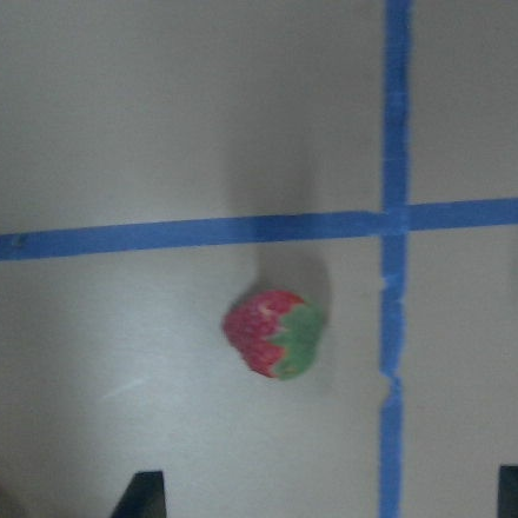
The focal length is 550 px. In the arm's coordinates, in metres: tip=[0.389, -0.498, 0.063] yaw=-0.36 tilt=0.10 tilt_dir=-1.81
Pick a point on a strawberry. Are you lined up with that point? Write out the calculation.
Strawberry: pixel (273, 329)
Where the gripper would land: (316, 397)
Error right in the picture ≈ -0.014 m
Error up in the picture ≈ 0.038 m
Picture right, in the arm's axes = (cos(yaw), sin(yaw)) = (cos(-0.36), sin(-0.36)) = (0.936, -0.352)
Picture up, in the arm's axes = (-sin(yaw), cos(yaw)) = (0.352, 0.936)
Move = error right * picture right + error up * picture up = -0.014 * (0.936, -0.352) + 0.038 * (0.352, 0.936) = (0.000, 0.040) m
New position = tip + move = (0.389, -0.498) + (0.000, 0.040) = (0.389, -0.458) m
Distance to move = sqrt(0.000^2 + 0.040^2) = 0.040 m
Lined up (within 0.02 m)? 0.040 >= 0.02, so no
